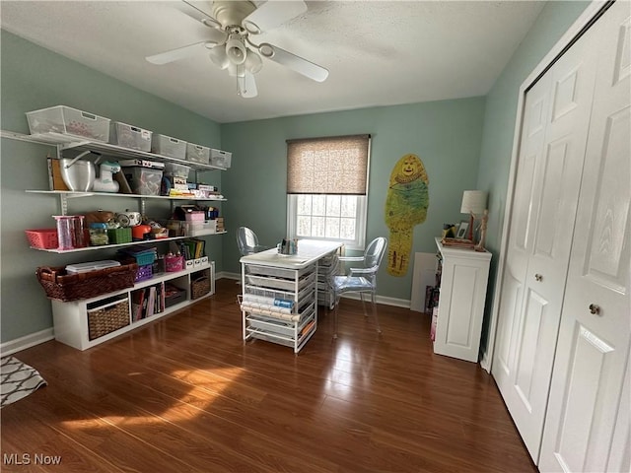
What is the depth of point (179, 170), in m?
2.861
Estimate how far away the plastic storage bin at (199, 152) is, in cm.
302.5
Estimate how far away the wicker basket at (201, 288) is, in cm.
324.6
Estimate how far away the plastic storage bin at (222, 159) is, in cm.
334.8
